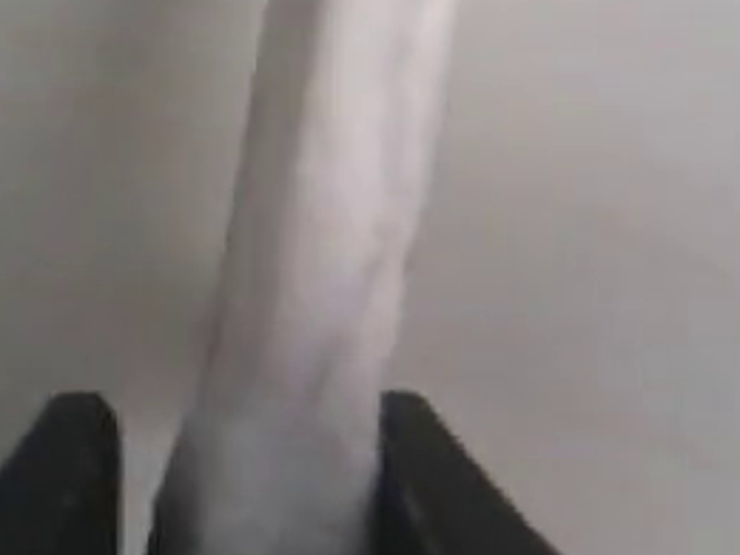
Input: distance from camera to the point at <354, 103> in inches?
Output: 3.9 inches
Input: Is pixel <471, 510> nearer the camera than pixel <58, 58> is? Return a boolean.
Output: true
Input: Work out how far the point at <354, 103> is from pixel <471, 510>. Measure in inches.
Output: 1.1 inches
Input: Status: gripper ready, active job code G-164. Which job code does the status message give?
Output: Job code G-164
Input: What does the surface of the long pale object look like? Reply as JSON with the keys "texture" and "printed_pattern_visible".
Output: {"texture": "soft-looking with creases or folds along its length", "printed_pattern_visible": false}
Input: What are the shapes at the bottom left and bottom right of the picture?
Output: They are dark fingers, most likely those of the gripper.
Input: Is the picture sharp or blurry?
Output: The picture is blurry, with soft edges and little fine detail.
